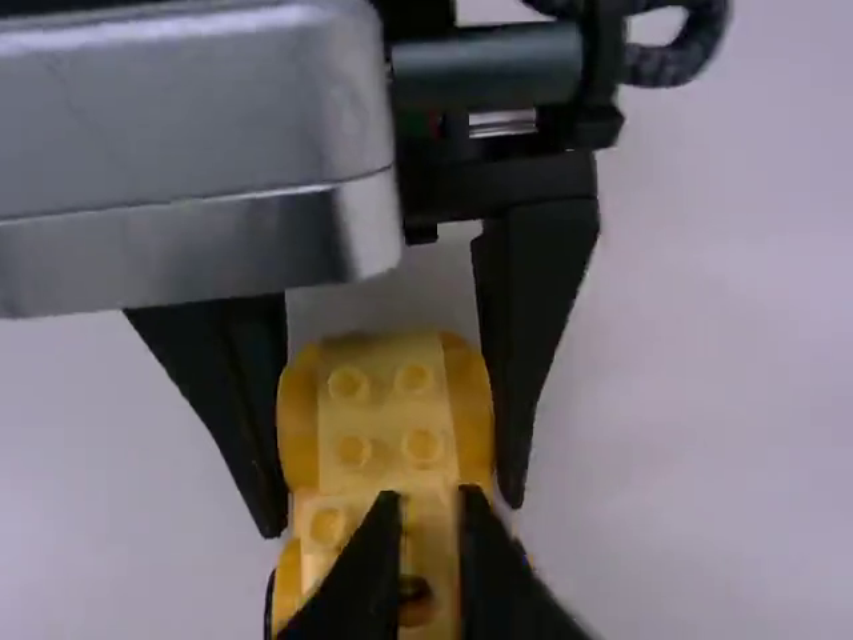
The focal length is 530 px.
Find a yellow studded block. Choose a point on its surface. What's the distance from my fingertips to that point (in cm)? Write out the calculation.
Where the fingertips would meet: pixel (431, 517), depth ≈ 9.5 cm
Yellow studded block: pixel (383, 412), depth ≈ 11.2 cm
Ahead = object depth − fingertip depth = 11.2 − 9.5 = 1.7 cm
Right of the fingertips ≈ -1.0 cm
Down from the fingertips ≈ -1.6 cm
Total distance = √(ahead² + right² + down²) = √(1.7² + (-1.0)² + (-1.6)²) = 2.5 cm
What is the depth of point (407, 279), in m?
0.189
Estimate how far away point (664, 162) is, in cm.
21.5
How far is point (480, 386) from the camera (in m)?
0.122
